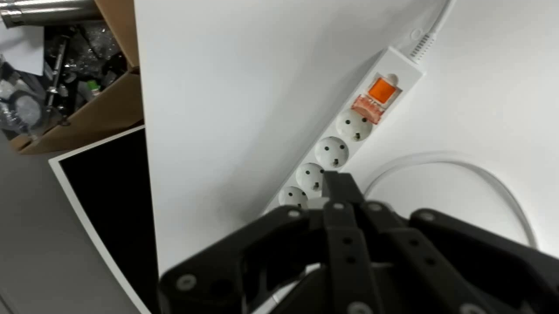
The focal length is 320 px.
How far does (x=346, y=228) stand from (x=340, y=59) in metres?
0.31

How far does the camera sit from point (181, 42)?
1.415 feet

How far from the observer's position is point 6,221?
0.88 m

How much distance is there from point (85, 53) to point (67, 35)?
0.200 feet

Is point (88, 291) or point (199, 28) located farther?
point (88, 291)

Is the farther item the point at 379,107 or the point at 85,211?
the point at 85,211

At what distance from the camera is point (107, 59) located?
2.991 ft

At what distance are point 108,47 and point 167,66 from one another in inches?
22.20

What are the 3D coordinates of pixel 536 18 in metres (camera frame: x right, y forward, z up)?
(0.243, 0.304, 0.134)

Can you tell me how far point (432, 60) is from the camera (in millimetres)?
345

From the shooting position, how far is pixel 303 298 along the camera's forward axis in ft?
0.27

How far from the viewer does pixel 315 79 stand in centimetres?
39.2

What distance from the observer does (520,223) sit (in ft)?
1.23

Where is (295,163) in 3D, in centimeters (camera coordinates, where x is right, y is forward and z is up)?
(2.0, 44.0, -0.6)

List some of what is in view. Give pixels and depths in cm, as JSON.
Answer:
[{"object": "white power strip", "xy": [330, 152], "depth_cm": 38.7}, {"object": "open cardboard box", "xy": [105, 108], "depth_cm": 91.9}, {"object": "orange switch", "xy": [381, 90], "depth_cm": 33.6}]

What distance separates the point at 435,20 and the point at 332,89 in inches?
5.04

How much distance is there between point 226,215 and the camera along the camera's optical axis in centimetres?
51.0

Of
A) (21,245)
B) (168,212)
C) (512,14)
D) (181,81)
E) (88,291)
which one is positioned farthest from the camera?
(88,291)
